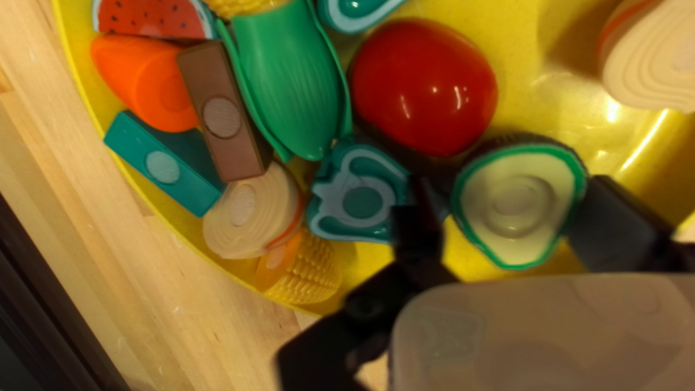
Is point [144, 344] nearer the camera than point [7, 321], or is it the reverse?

point [7, 321]

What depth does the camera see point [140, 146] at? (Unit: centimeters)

16.1 cm

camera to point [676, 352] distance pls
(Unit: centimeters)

6.4 cm

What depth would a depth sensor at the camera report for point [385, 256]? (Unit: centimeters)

19.9 cm

